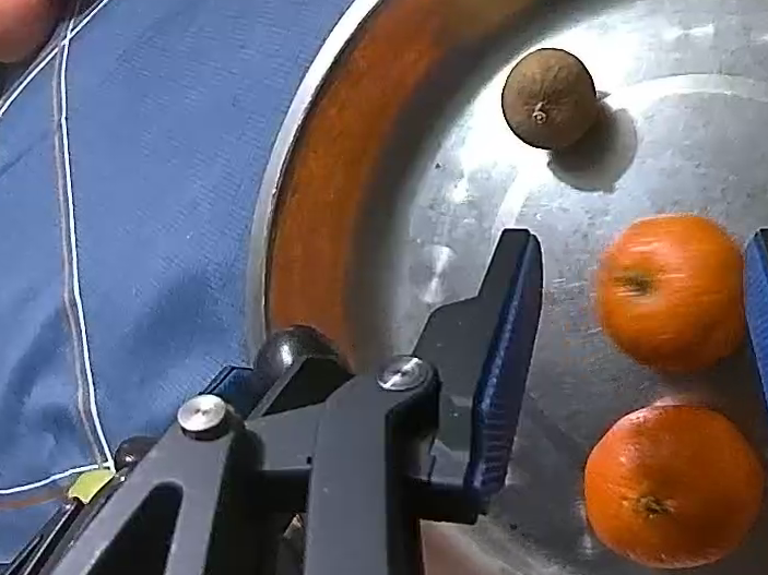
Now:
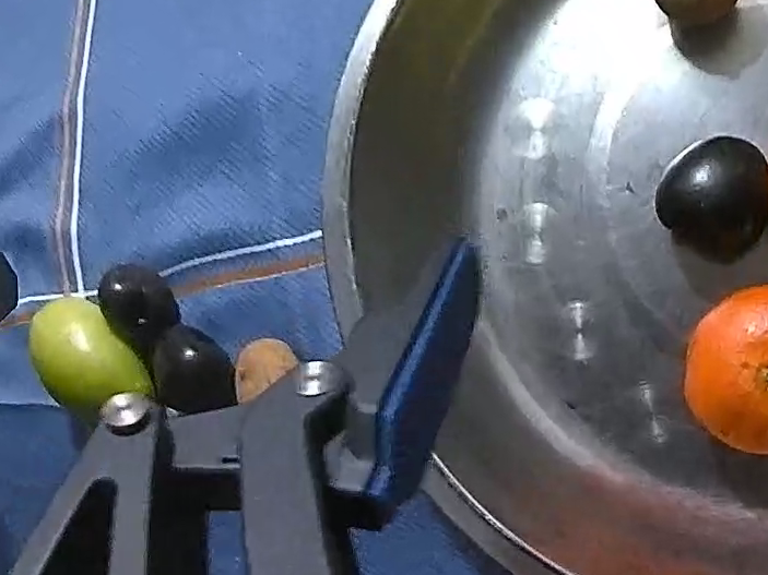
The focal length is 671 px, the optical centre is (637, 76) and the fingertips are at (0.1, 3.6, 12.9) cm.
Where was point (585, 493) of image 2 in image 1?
out of view
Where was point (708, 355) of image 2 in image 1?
[595, 487]
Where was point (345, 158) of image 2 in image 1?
[263, 331]
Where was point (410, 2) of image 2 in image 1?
[293, 171]
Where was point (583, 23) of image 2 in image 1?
[463, 160]
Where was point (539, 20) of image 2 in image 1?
[422, 164]
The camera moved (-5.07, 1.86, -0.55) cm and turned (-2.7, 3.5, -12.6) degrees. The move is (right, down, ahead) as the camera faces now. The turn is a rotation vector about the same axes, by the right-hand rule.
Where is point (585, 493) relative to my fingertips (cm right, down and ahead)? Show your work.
Same point in image 1: out of view, so can't triangulate
Depth ≈ 13.9 cm
Right of the camera ≈ -1.3 cm
Down from the camera ≈ 10.1 cm
From the fingertips = (right, down, depth) - fingertips = (-1.3, 10.1, 13.9) - (0.1, 3.6, 12.9) = (-1.4, 6.5, 1.0) cm
Between the fingers? no
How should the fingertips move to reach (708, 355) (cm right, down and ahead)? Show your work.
Same point in image 1: (595, 487)
Lens distortion: too large to triangulate
Depth ≈ 13.5 cm
Right of the camera ≈ 1.5 cm
Down from the camera ≈ 6.0 cm
From the fingertips = (right, down, depth) - fingertips = (1.5, 6.0, 13.5) - (0.1, 3.6, 12.9) = (1.4, 2.4, 0.6) cm
Between the fingers? no
